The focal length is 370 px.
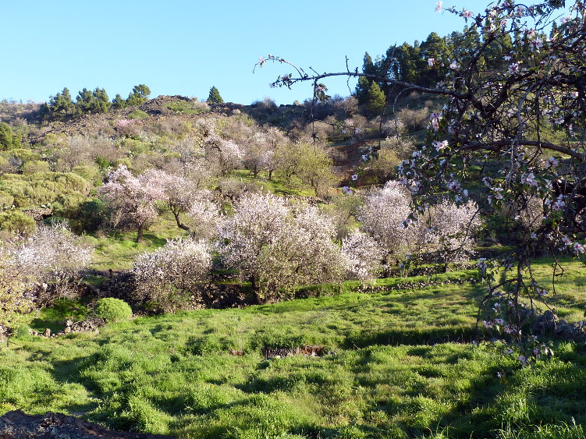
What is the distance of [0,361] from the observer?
10224mm

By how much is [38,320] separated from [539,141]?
725 inches

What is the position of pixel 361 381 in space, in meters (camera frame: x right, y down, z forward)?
(1.35, 3.22, 7.47)

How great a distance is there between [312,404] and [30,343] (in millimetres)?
11196

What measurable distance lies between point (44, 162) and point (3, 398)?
40.8 m

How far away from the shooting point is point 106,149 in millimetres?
47064

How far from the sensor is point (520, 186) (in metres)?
3.37

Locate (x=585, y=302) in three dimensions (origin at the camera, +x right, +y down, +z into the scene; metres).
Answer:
(9.92, 2.81, 13.17)

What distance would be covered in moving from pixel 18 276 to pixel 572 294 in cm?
1916

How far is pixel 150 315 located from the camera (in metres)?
16.8

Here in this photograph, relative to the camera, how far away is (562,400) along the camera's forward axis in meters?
5.47

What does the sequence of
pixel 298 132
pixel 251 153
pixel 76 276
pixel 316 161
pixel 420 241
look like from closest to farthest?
pixel 76 276 < pixel 420 241 < pixel 316 161 < pixel 251 153 < pixel 298 132

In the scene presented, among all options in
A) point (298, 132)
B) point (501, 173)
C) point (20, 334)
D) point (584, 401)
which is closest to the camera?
point (501, 173)

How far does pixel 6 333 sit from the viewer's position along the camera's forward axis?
12.6 metres

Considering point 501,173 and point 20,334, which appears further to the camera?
point 20,334

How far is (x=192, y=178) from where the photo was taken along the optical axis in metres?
37.0

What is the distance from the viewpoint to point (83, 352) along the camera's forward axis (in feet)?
36.6

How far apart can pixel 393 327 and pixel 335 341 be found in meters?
1.88

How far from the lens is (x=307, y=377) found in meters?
7.83

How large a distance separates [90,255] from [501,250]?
28.5m

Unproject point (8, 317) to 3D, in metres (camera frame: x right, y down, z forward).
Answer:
(-7.48, 2.58, 9.44)

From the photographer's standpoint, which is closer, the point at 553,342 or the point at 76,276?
the point at 553,342

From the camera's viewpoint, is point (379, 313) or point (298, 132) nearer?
point (379, 313)
